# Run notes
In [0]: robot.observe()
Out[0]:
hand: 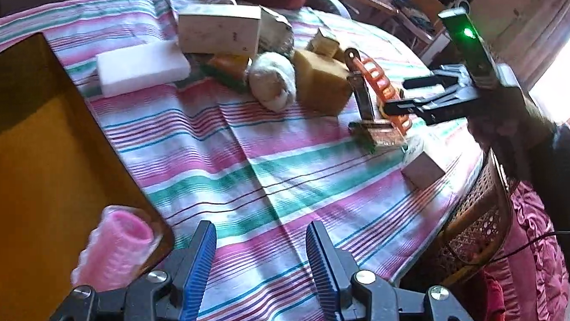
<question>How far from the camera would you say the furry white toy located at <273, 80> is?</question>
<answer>27.0 centimetres</answer>
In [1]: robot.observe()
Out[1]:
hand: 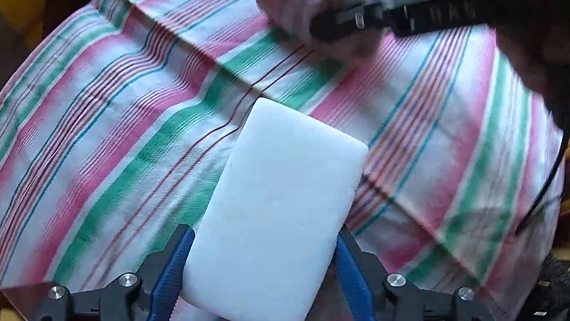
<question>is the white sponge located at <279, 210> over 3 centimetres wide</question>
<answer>yes</answer>
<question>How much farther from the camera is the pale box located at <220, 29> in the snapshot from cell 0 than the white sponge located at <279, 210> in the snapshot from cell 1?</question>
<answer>16.4 centimetres</answer>
